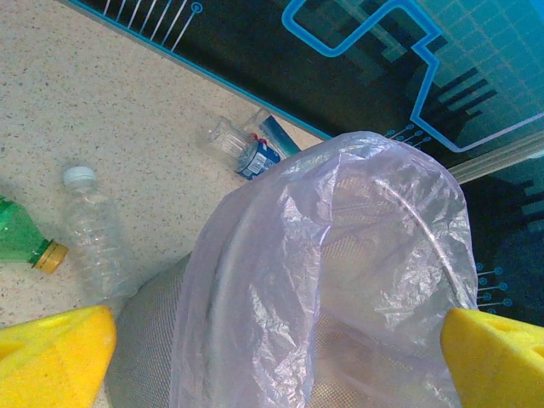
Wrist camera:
To measure how far the green bottle at <23, 244> is from the gripper, holding the tape's zero end at the gripper, which way would the tape run as seen from the camera, left or right?
Answer:
left
If the arm reached for the image centre instead of the green bottle at <23, 244>, which way would it need to shift to reach the green bottle at <23, 244>, left or right?
Answer:
left
